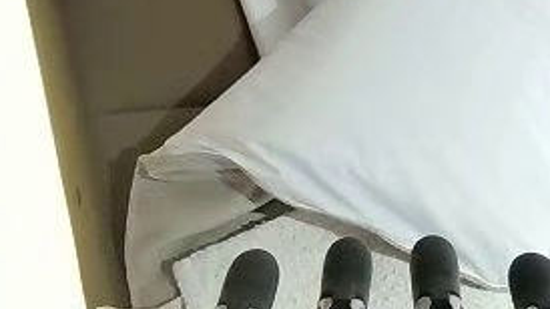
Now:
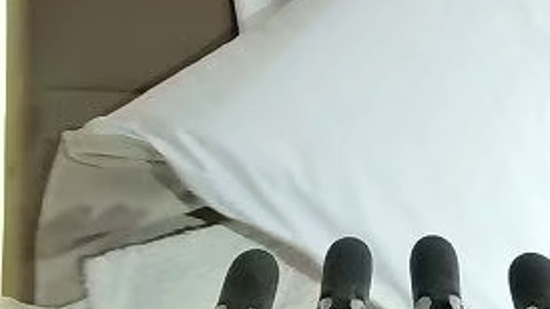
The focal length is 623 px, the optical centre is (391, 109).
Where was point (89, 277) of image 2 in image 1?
[178, 278]
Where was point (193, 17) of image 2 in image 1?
[211, 29]
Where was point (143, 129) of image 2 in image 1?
[214, 144]
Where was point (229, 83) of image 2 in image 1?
[282, 93]
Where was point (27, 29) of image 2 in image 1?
[67, 62]
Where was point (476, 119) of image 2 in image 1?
[494, 95]
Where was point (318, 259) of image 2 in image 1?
[381, 236]
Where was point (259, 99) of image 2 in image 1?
[312, 104]
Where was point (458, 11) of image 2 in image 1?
out of view
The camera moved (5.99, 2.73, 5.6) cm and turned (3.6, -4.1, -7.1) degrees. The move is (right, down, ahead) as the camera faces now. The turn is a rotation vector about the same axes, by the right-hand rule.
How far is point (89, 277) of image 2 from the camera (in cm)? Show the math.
In image 1: (178, 278)
Lens distortion: small
With the camera's turn undone = (178, 278) rotated by (-3.6, 4.1, 7.1) degrees = (202, 291)
Shift in x = 202 - 89 = 113 px
Pixels from centre = 202 - 391 = -189 px
Depth = (focal length * move right - pixels from centre * move ahead) / shift = (623 * 5.99 - (-189) * 5.6) / 113 = (3731.77 - (-1058.4)) / 113 = 4790.17 / 113 = 42.4 cm
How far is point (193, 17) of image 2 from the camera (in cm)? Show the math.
In image 1: (211, 29)
Lens distortion: small
With the camera's turn undone = (211, 29) rotated by (-3.6, 4.1, 7.1) degrees = (268, 51)
Shift in x = 268 - 193 = 75 px
Pixels from centre = 268 - 391 = -123 px
Depth = (focal length * move right - pixels from centre * move ahead) / shift = (623 * 5.99 - (-123) * 5.6) / 75 = (3731.77 - (-688.8)) / 75 = 4420.57 / 75 = 58.9 cm
